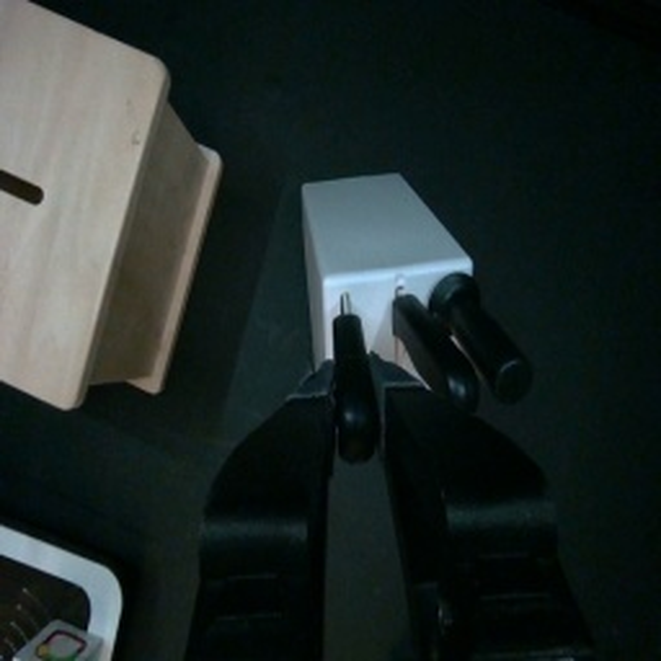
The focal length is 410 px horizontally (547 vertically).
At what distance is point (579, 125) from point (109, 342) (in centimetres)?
37.9

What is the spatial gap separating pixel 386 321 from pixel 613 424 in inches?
9.44

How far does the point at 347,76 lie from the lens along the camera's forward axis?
13.42 inches

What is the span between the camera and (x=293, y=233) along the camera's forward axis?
334mm

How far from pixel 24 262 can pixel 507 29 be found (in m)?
0.38

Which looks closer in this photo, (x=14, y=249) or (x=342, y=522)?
(x=14, y=249)

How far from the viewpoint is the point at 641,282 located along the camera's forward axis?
324 millimetres

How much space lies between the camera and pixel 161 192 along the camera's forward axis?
26.9 cm

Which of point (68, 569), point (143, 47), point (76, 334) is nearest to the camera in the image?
point (76, 334)

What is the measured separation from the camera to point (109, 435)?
0.33m

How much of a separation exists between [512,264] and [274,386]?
0.676ft

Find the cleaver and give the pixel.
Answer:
(352, 419)

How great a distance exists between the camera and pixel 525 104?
1.101 ft

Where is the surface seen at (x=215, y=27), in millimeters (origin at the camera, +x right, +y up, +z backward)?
(-101, 195, -346)

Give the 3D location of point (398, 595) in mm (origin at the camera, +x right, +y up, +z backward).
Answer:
(52, -157, -316)

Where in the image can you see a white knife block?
(380, 228)

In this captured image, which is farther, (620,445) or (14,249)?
(620,445)

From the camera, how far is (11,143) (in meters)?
0.22

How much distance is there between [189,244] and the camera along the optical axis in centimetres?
32.3
